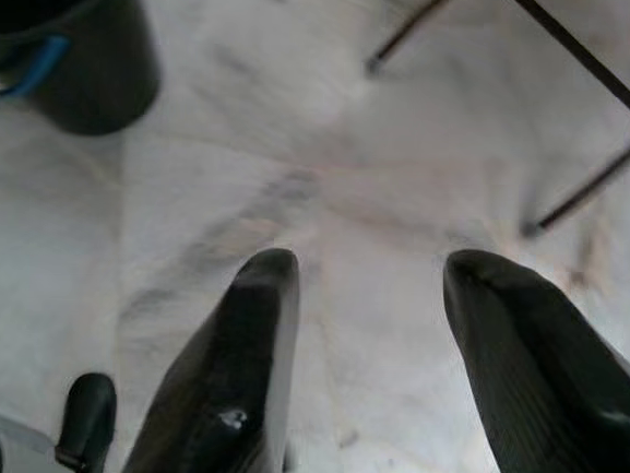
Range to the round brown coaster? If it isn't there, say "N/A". N/A
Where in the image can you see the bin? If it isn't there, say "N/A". (58, 51)
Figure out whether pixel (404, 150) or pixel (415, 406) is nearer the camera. Pixel (415, 406)
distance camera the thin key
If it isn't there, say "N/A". N/A
